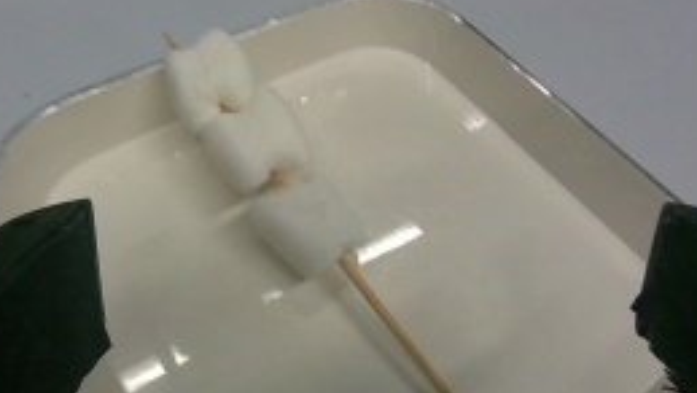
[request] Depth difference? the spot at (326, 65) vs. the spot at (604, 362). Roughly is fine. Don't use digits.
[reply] two inches
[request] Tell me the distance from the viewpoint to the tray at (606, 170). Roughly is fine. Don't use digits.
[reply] seven inches
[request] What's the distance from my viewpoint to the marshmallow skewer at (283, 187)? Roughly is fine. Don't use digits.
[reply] six inches
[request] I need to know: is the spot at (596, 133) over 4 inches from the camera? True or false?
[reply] true
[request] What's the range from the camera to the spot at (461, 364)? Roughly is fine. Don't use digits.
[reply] six inches
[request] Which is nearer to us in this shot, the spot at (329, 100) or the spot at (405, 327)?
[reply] the spot at (405, 327)
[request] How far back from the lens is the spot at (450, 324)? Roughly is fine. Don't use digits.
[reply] six inches
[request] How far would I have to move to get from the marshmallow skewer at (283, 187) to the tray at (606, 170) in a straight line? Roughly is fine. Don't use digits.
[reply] four inches
